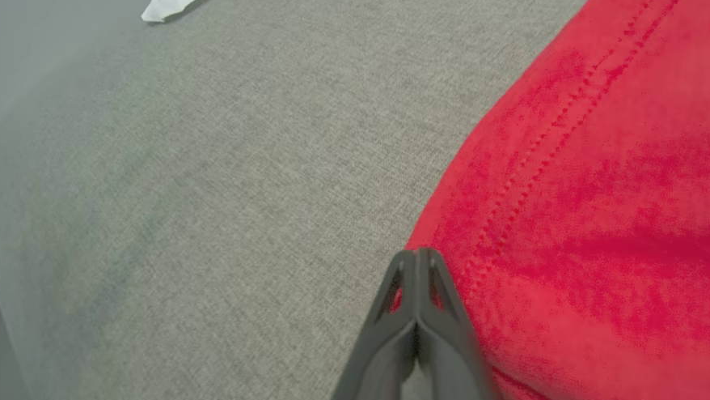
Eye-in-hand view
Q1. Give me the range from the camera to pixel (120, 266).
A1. About 19.0 centimeters.

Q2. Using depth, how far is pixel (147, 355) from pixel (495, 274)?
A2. About 13.4 centimeters.

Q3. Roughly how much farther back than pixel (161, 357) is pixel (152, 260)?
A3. About 2.9 centimeters.

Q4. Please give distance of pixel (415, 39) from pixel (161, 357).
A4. About 17.6 centimeters.

